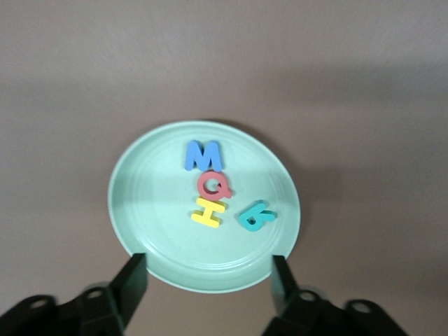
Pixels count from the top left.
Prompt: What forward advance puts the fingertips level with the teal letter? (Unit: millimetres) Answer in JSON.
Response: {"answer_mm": 127}

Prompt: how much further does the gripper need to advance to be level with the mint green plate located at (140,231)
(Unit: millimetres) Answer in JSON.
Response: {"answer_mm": 147}

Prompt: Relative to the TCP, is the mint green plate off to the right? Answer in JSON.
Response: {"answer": false}

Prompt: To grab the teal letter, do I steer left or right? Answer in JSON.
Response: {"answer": "right"}

